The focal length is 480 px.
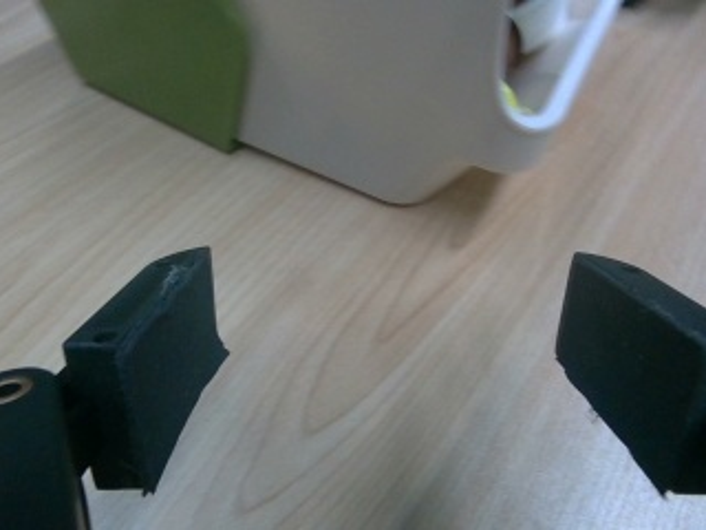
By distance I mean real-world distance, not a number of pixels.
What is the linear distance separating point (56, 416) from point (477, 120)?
132 mm

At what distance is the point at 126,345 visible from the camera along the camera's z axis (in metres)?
0.067

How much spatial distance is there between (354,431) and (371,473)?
0.043 ft

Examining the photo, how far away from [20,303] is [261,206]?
100 millimetres

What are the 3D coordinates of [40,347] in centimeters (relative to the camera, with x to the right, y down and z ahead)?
(-11.2, 3.0, 16.8)

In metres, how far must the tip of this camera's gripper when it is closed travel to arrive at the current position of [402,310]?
0.060

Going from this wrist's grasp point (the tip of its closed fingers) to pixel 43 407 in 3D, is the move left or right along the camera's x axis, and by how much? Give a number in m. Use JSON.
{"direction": "left", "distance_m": 0.048}

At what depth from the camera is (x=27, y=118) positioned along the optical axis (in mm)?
251

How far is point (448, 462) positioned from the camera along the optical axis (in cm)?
14.1

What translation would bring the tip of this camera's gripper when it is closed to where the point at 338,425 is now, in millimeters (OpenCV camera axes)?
(-12, 42, 35)

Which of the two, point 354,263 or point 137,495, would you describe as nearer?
point 137,495

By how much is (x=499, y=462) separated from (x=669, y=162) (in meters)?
0.157

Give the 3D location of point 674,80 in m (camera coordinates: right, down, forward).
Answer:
(0.164, -0.094, 0.246)

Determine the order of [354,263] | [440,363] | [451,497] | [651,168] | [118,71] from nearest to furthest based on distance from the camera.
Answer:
[451,497], [440,363], [354,263], [651,168], [118,71]

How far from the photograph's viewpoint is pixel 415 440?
0.476 ft

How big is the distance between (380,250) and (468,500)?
92mm

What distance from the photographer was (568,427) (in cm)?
14.6

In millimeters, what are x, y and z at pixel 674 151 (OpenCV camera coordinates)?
(144, -51, 215)

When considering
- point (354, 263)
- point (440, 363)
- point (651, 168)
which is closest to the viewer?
point (440, 363)

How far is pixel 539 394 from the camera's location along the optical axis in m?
0.153

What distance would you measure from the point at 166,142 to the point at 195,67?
54 millimetres

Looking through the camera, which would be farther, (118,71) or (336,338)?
(118,71)

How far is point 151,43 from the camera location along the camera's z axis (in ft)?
0.644

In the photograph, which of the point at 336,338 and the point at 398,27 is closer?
the point at 398,27

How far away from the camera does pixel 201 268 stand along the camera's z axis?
94mm

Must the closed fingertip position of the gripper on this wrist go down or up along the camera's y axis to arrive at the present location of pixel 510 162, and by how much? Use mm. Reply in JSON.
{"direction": "up", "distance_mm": 40}

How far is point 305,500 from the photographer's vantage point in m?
0.136
